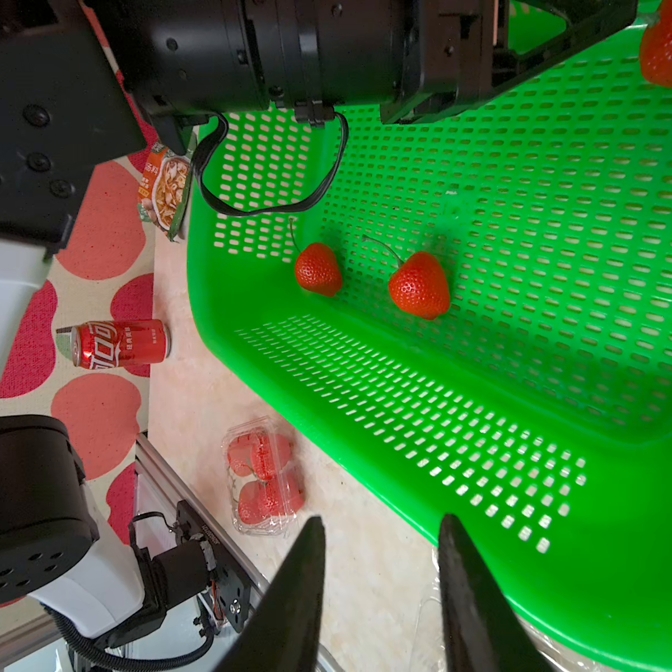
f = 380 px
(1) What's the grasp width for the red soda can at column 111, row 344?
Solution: about 6.2 cm
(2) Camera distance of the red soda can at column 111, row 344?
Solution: about 53.6 cm
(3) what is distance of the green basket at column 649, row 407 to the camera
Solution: about 18.9 cm
